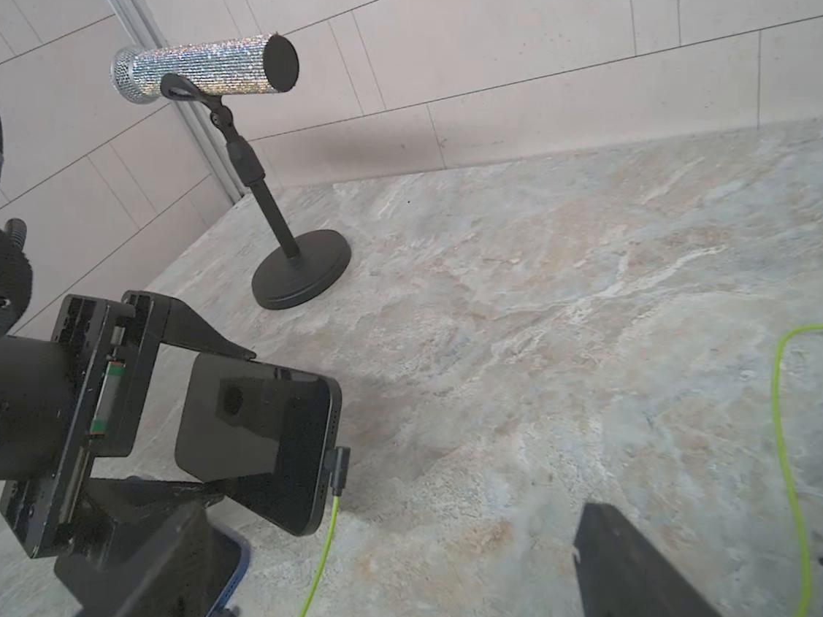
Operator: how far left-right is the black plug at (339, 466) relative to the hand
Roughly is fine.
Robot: 1 inch to the left
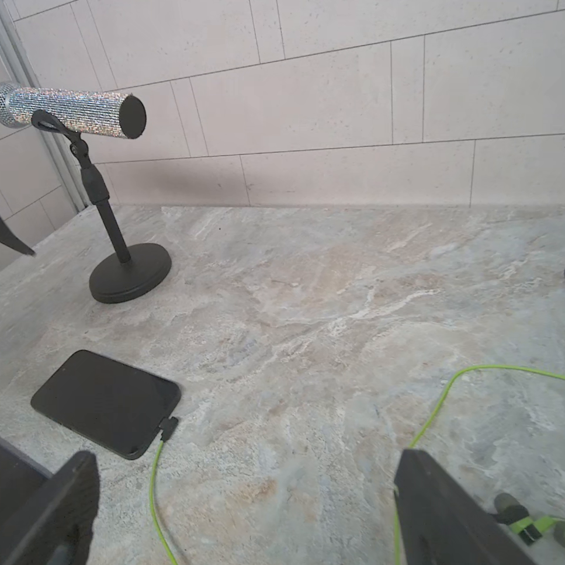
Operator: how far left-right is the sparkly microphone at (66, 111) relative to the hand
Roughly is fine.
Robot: 8 inches to the left
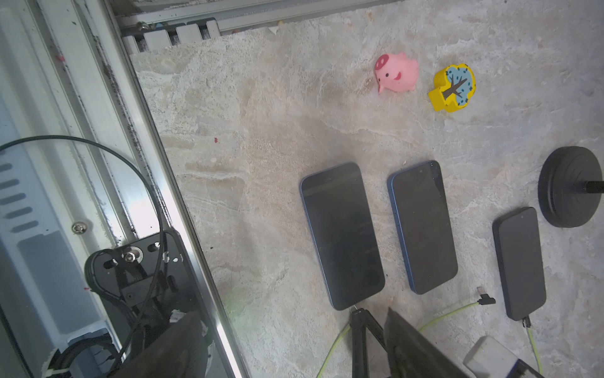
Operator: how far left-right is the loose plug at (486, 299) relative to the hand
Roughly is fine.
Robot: 10 inches to the right
